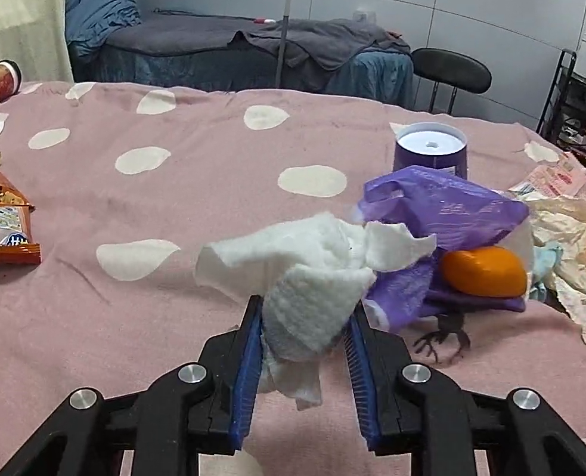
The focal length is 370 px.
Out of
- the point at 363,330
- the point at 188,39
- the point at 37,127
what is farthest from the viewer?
the point at 188,39

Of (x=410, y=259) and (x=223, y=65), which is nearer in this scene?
(x=410, y=259)

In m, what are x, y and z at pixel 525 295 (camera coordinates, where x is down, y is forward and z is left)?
(0.042, 0.210, -0.156)

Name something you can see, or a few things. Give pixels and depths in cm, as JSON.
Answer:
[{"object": "black stool", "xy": [451, 74], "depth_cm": 116.7}, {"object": "massage bed", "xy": [244, 53], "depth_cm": 94.3}, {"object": "pink spotted cloth", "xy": [78, 320], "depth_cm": 21.1}]

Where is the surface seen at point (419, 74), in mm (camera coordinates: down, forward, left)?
(-619, 1245, -483)

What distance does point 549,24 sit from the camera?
91.9 centimetres

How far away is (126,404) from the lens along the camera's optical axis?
0.07 m

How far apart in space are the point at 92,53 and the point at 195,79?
0.73 meters

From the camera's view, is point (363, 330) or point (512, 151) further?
point (512, 151)

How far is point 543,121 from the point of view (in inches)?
43.03

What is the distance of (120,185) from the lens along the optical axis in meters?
0.35

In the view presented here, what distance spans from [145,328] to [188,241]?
0.319 feet

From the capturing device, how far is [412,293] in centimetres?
18.1

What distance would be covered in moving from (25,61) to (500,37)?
1798mm

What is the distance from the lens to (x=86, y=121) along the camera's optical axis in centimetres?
48.6

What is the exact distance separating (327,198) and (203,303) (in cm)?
16.3

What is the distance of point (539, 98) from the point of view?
108.6cm

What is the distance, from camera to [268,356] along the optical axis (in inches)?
4.48
